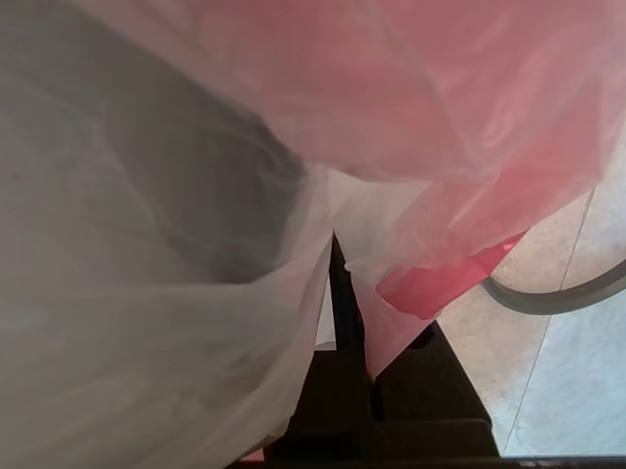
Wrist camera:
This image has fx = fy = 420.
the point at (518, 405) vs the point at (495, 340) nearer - The point at (495, 340)
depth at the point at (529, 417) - 638 millimetres
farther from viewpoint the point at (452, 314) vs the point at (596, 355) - The point at (596, 355)
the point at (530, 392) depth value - 604 millimetres
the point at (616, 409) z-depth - 676 millimetres
